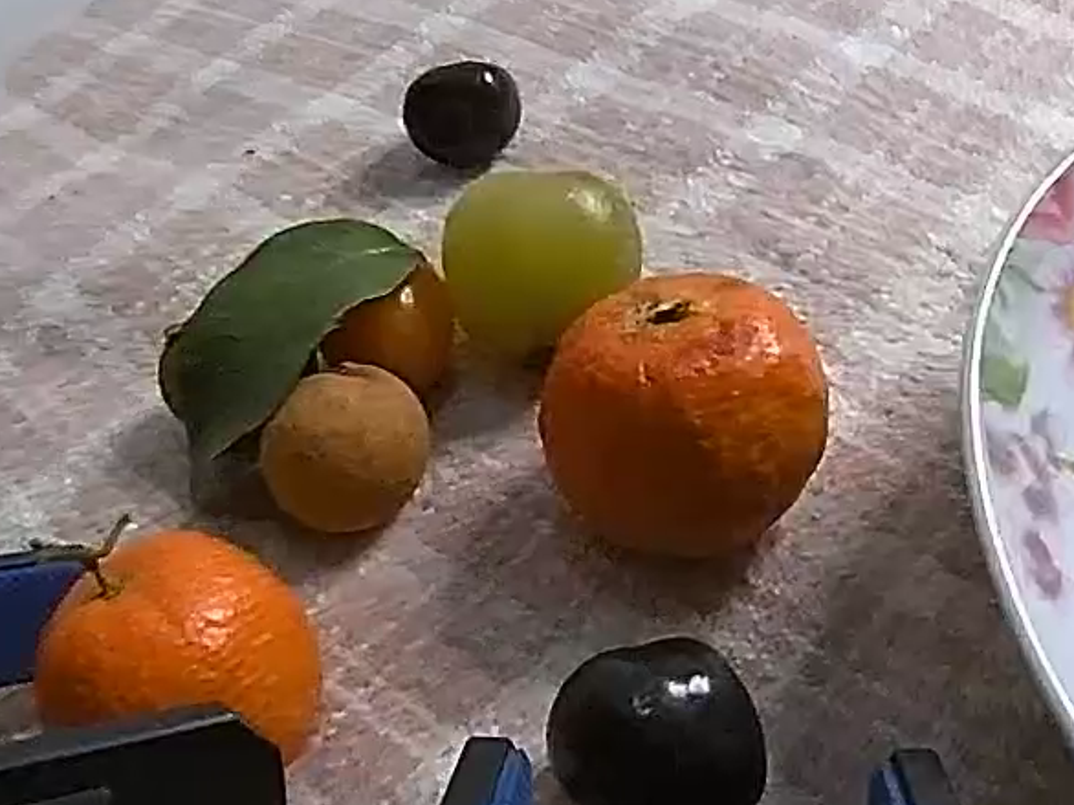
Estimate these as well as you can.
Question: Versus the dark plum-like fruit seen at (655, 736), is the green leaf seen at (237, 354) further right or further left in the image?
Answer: Left

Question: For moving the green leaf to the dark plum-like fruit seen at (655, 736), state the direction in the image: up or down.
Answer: Down

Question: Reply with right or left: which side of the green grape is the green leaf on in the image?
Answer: Left

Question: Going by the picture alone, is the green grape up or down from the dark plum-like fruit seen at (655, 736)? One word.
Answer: Up

